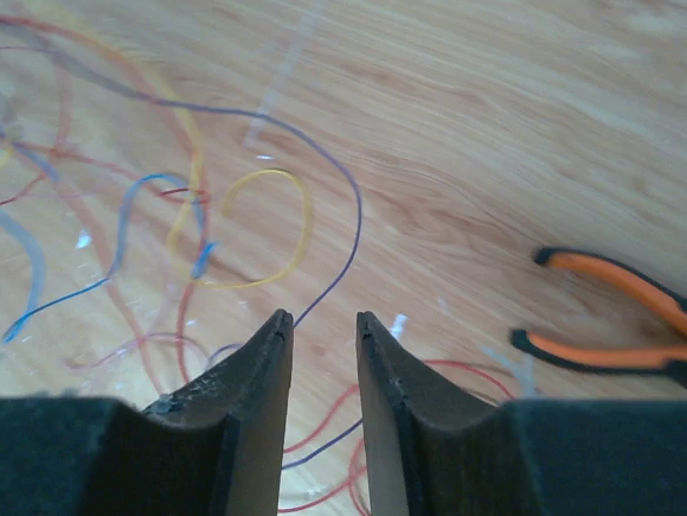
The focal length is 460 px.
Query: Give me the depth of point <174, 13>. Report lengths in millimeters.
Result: Around 388 mm
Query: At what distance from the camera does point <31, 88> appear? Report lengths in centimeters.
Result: Around 40.8 cm
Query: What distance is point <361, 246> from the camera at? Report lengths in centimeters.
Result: Around 29.9 cm
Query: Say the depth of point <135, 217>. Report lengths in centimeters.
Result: Around 34.7 cm
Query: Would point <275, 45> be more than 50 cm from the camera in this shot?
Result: No
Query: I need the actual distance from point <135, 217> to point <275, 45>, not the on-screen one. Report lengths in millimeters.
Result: Around 171 mm
